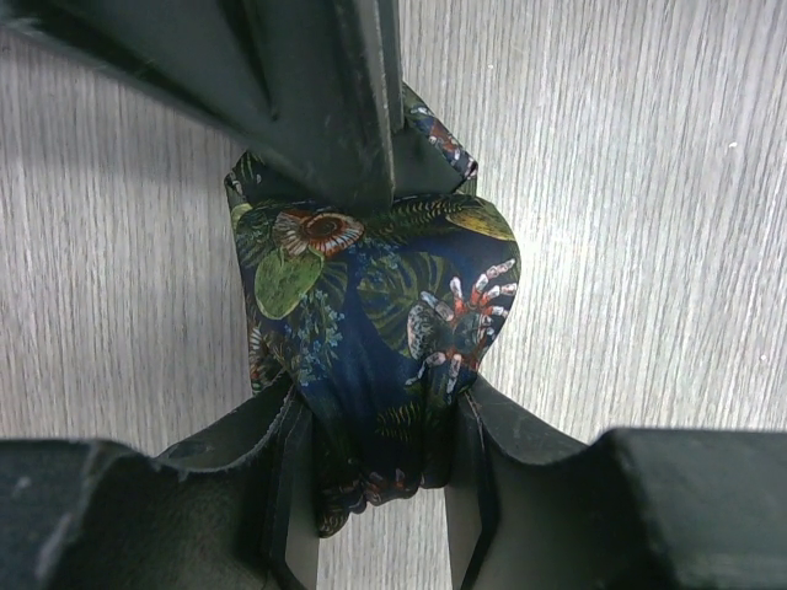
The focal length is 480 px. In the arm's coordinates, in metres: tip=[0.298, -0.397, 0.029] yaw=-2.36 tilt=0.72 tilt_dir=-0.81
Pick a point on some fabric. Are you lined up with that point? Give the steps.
Fabric: at (381, 310)
Going straight down, the gripper lands at: (383, 356)
Gap right in the picture: about -0.002 m
Gap up in the picture: about 0.023 m
Picture right, in the arm's axes = (cos(yaw), sin(yaw)) = (cos(-2.36), sin(-2.36)) = (-0.710, -0.704)
Picture up, in the arm's axes = (-sin(yaw), cos(yaw)) = (0.704, -0.710)
Move = gap right * picture right + gap up * picture up = -0.002 * (-0.710, -0.704) + 0.023 * (0.704, -0.710) = (0.018, -0.015) m
Target = tip + move = (0.298, -0.397) + (0.018, -0.015) = (0.316, -0.412) m
Length of the move = sqrt(0.018^2 + (-0.015)^2) = 0.023 m
Lined up (within 0.02 m)? 0.023 >= 0.02, so no
